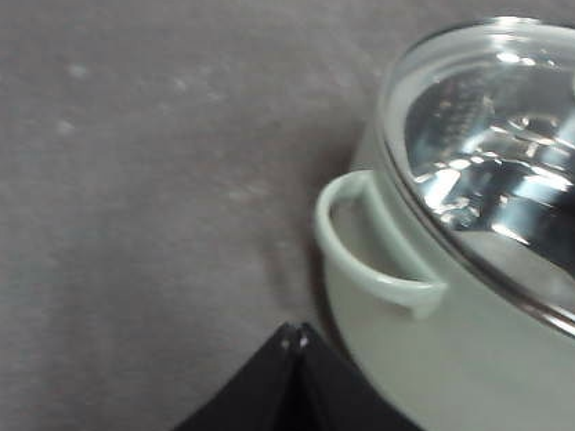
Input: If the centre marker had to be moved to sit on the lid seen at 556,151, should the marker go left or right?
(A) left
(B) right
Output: B
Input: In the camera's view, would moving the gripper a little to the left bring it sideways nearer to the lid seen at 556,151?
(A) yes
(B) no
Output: B
